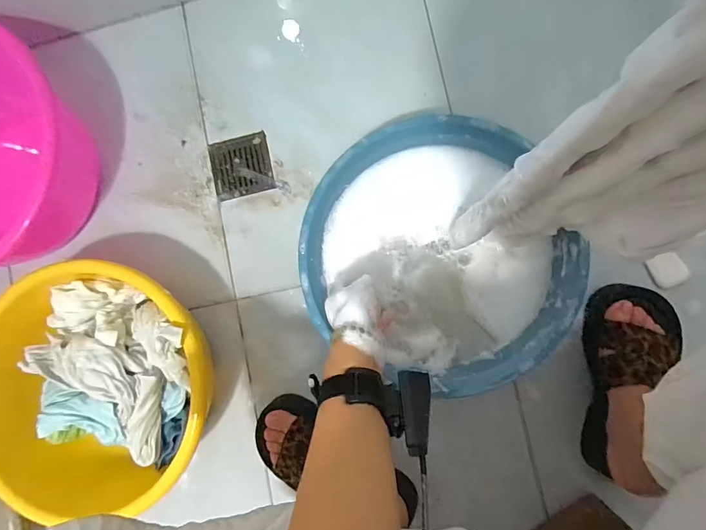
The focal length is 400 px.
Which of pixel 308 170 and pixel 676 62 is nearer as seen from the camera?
pixel 676 62

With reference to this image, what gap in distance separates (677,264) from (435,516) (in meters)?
0.48

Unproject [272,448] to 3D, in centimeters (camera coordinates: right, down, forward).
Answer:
(-11.6, 26.3, 56.8)

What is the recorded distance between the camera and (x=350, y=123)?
0.63 metres

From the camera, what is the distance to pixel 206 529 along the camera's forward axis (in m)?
0.34

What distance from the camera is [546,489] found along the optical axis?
574 millimetres

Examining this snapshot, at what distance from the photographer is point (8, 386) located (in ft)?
1.79

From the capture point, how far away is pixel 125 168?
665 millimetres

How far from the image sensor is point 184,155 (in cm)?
66.3

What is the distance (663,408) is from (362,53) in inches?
22.80

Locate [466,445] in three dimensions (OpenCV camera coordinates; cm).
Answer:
(16.3, 25.9, 57.5)

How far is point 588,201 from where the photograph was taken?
0.932 feet

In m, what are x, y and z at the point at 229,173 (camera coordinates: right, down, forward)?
(-0.205, -0.152, 0.661)

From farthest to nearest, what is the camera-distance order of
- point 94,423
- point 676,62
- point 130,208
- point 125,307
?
point 130,208, point 125,307, point 94,423, point 676,62

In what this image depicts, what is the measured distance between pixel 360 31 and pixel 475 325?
46.2 cm

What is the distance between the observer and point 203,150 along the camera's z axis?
664mm

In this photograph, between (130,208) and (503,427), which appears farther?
(130,208)

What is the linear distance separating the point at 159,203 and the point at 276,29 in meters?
0.34

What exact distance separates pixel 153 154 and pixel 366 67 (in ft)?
1.23

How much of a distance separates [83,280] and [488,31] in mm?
689

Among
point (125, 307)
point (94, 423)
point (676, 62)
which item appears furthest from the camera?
point (125, 307)

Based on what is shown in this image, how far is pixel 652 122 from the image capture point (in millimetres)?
202
